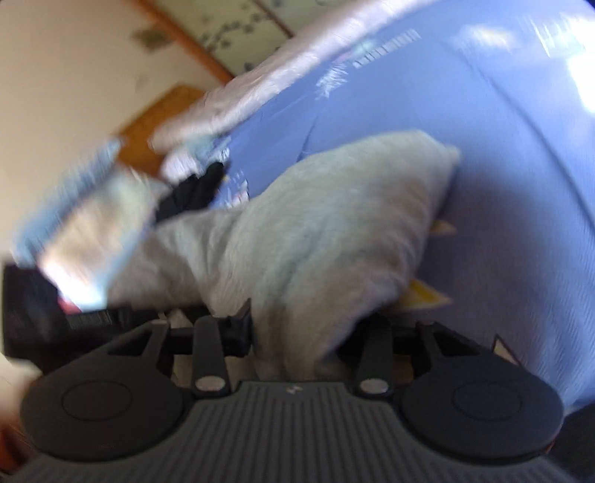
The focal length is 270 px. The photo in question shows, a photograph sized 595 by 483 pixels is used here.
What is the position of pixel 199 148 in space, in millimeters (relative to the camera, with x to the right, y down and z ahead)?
(-422, -410, 1144)

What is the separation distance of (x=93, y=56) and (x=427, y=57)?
214.6 centimetres

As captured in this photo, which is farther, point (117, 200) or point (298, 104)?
point (117, 200)

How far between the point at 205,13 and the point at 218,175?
84.95 inches

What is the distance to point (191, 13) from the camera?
169.8 cm

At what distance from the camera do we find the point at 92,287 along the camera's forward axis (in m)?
0.706

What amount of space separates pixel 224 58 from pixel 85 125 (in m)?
1.441

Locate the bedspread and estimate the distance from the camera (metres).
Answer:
(502, 186), 0.124 metres

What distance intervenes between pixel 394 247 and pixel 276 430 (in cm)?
8.8

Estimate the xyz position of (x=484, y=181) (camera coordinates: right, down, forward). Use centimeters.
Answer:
(11.5, -3.5, 13.6)

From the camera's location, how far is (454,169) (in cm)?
15.4

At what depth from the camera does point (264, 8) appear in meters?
1.655

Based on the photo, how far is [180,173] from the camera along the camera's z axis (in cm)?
112.1

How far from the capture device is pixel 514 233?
0.347 ft

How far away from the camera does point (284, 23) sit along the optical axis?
1760mm

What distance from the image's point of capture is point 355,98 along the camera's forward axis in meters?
0.379

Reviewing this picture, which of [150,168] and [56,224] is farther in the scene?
[150,168]

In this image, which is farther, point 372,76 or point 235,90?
point 235,90
